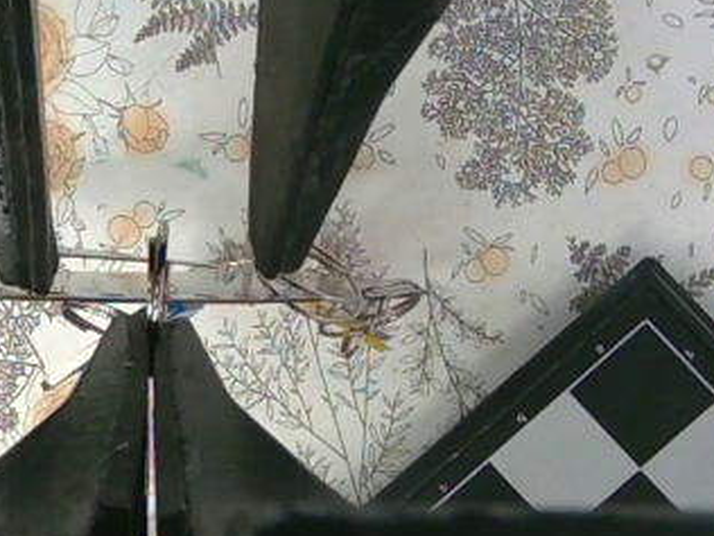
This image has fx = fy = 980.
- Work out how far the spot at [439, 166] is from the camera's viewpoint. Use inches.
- approximately 14.5 in
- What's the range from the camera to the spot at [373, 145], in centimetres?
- approximately 36.5 cm
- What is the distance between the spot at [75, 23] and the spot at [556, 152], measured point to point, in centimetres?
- approximately 18.3 cm
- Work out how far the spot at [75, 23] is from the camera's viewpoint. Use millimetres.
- approximately 351 mm
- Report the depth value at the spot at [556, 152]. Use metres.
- approximately 0.372 m
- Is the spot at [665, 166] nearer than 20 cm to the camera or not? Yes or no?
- no
